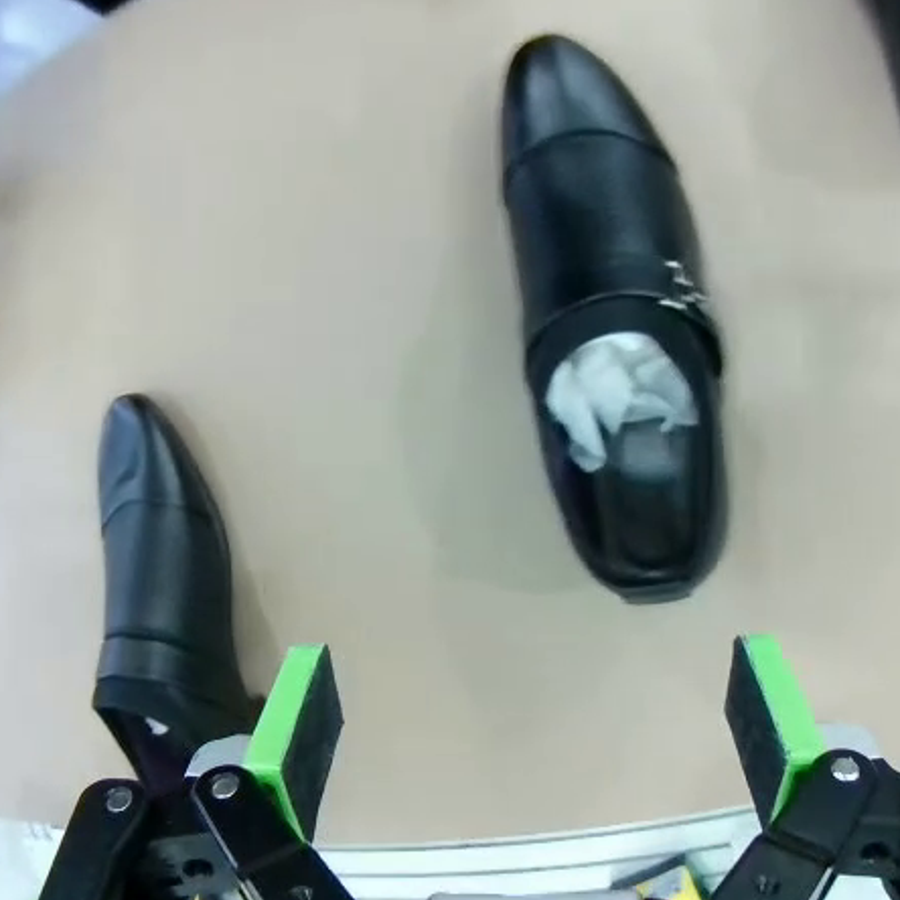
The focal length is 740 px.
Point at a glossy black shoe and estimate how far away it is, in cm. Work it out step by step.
Pixel: (607, 244)
Edge pixels: (525, 328), (706, 305)
Size in pixels = √((706 − 525)² + (328 − 305)²) = 182 px
True size ≈ 7.3 cm
Distance from the camera = focal length × true size / size in pixels = 740 × 7.3 / 182 = 29.7 cm
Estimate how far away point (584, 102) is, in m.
0.32
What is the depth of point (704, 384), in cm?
28.2
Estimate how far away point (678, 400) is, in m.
0.28
